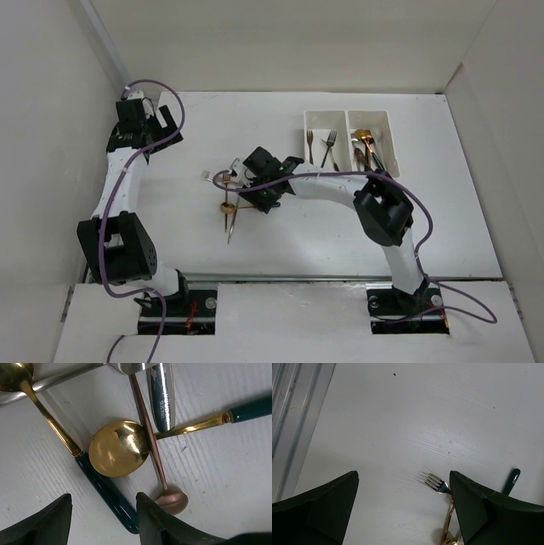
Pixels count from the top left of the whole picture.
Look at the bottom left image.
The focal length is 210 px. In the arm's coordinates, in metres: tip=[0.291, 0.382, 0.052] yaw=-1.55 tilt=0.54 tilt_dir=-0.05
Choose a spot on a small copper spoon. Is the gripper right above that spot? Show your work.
Small copper spoon: pixel (172, 500)
Spot straight below the gripper: (103, 487)
Offset right in the image ≈ 0.056 m
Offset up in the image ≈ -0.014 m
Image right, in the arm's axes = (cos(yaw), sin(yaw)) = (cos(-1.55), sin(-1.55)) = (0.021, -1.000)
Image up, in the arm's axes = (-sin(yaw), cos(yaw)) = (1.000, 0.021)
Move = offset right · image right + offset up · image up = 0.056 · (0.021, -1.000) + (-0.014) · (1.000, 0.021) = (-0.013, -0.056) m
New position = tip + move = (0.291, 0.382) + (-0.013, -0.056) = (0.278, 0.326) m
Length of the move = √((-0.013)² + (-0.056)²) = 0.057 m
Lined up (within 0.02 m)? 0.057 ≥ 0.02, so no
